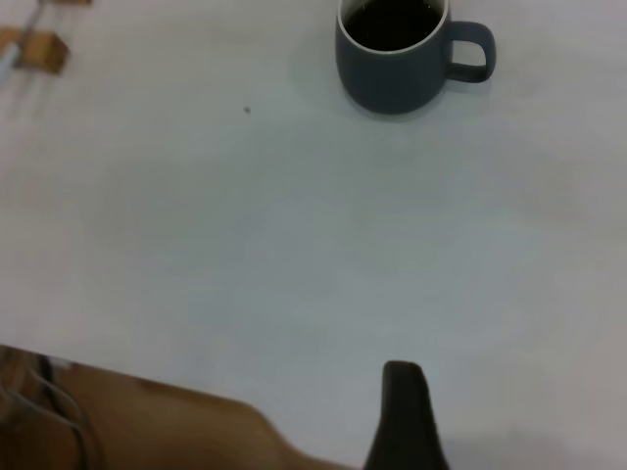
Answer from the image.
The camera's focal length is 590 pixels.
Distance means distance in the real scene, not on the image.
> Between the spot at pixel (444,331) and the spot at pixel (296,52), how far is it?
28.8 centimeters.
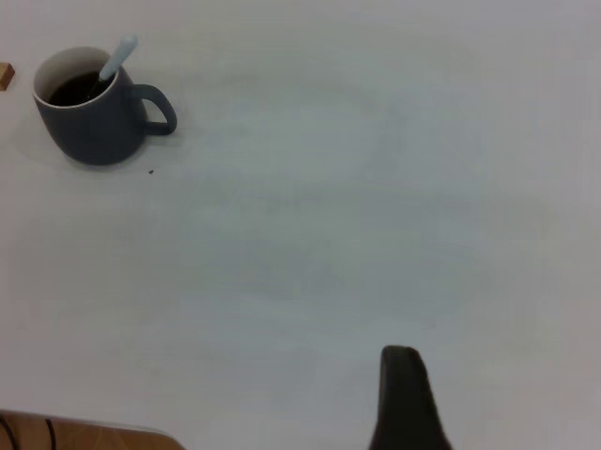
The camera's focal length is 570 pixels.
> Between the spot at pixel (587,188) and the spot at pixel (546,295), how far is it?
13.0 centimeters.
